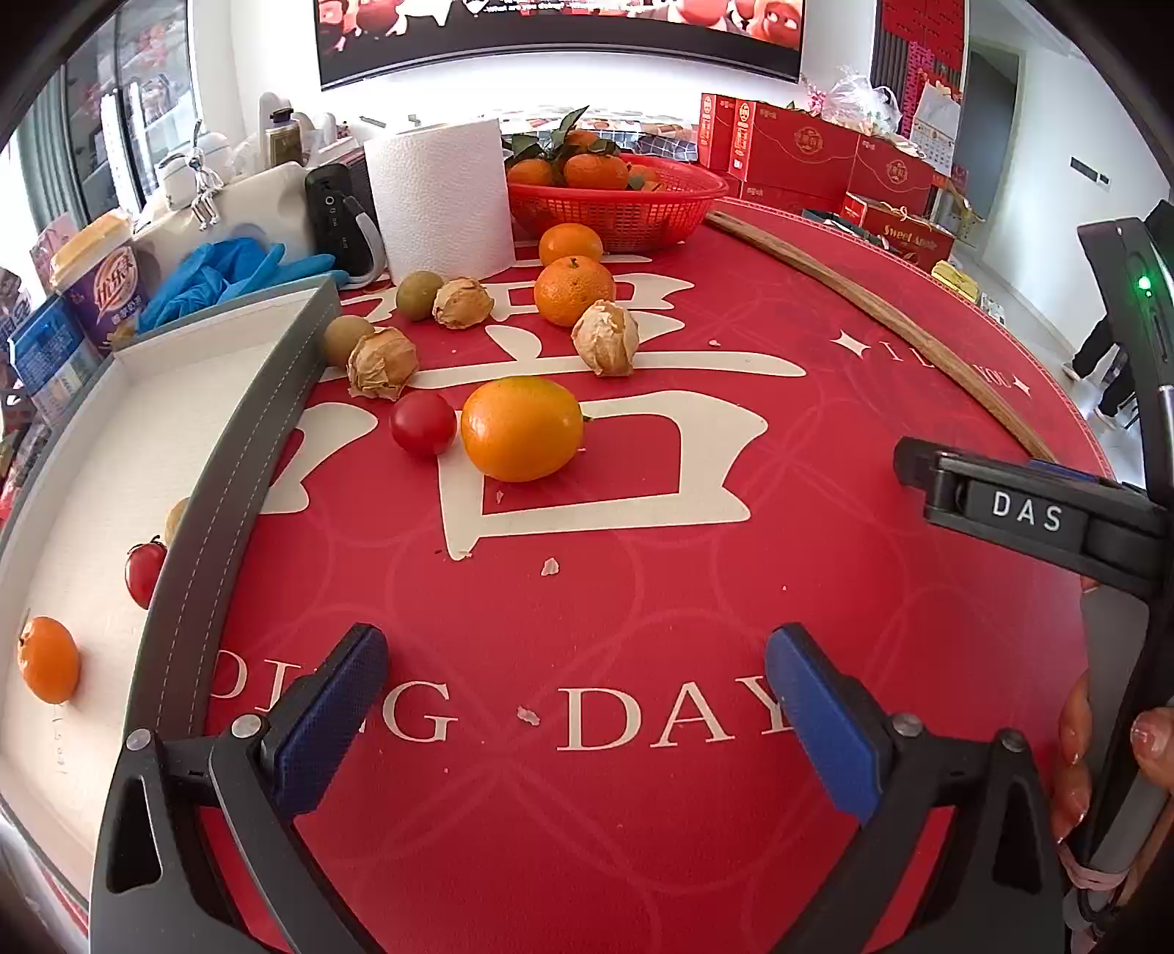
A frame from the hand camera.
A robot reported the large orange @ (519, 425) as the less distant object compared with the paper towel roll. Was that report accurate?
yes
Using a depth slice that isolates whichever of the paper towel roll and the large orange @ (519, 425) is nearer, would the slice contain the large orange @ (519, 425)?
yes
